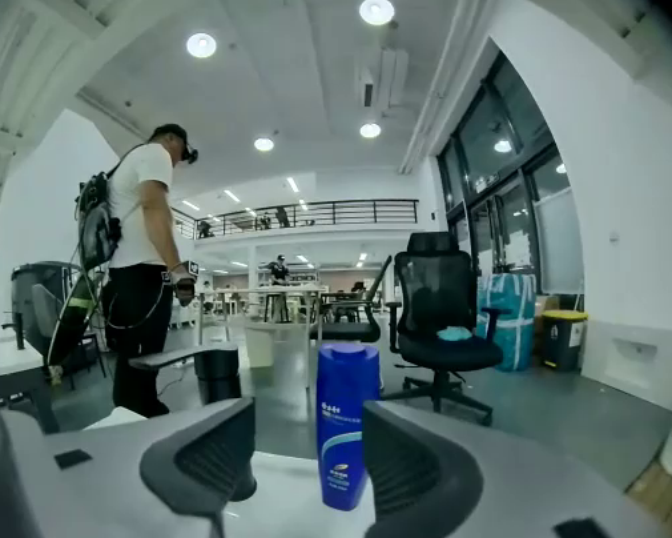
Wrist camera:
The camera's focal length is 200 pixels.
depth of the bottle at pixel (346,425) -> 5.2 inches.
Is it the spot at pixel (155,155) or the spot at pixel (185,380) that's closer to the camera? -> The spot at pixel (155,155).
checking depth order, the spot at pixel (369,120) or the spot at pixel (167,255) nearer the camera? -> The spot at pixel (167,255).
Taking 40 inches as the threshold, is the spot at pixel (133,208) beyond it from the camera? -> No.
Depth check: which is nearer the camera, the spot at pixel (449,151) or the spot at pixel (280,417)? -> The spot at pixel (280,417).
